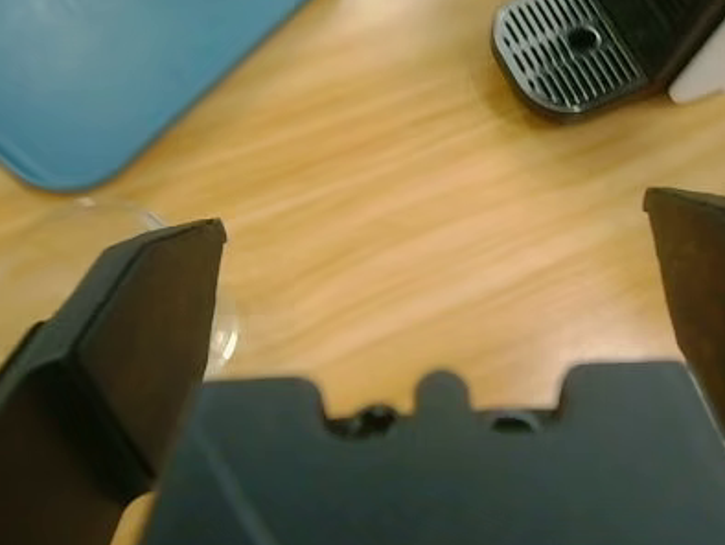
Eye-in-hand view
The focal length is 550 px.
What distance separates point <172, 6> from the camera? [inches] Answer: I'd estimate 13.6 inches.
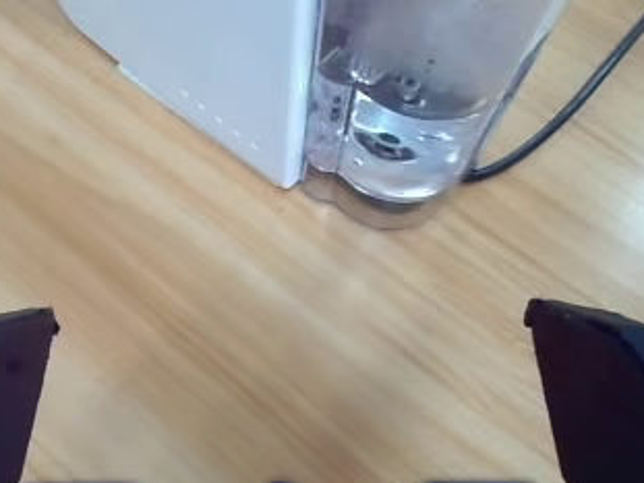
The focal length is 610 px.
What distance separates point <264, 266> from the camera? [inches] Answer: I'd estimate 12.0 inches.
